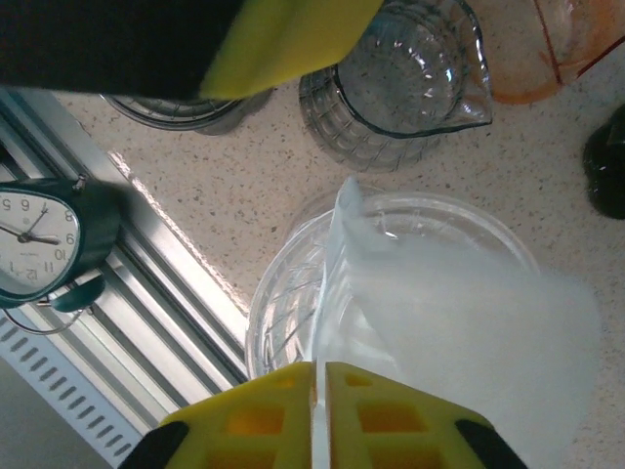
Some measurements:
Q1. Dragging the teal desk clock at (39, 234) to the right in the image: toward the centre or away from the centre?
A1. Toward the centre.

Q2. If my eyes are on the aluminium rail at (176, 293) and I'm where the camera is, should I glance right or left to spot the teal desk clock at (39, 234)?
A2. Left.

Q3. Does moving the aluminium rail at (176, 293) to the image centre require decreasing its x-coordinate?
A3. No.

